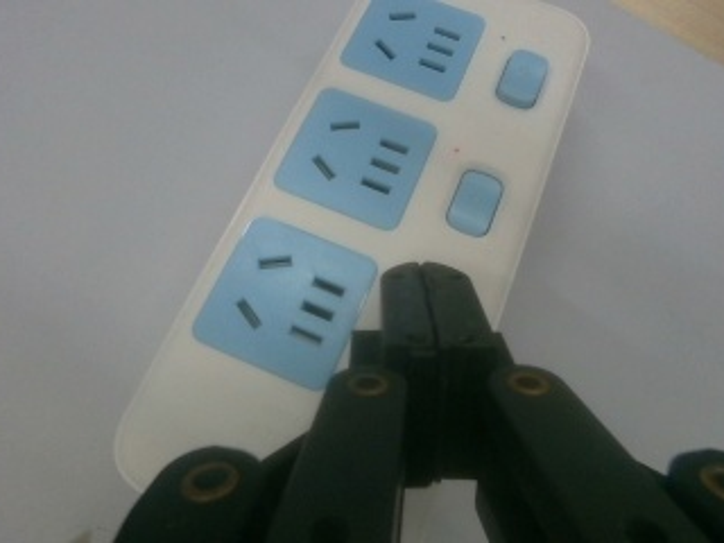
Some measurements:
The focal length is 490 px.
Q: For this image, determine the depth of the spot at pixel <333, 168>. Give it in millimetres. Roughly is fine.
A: 129
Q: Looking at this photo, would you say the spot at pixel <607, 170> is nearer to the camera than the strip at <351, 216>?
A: No
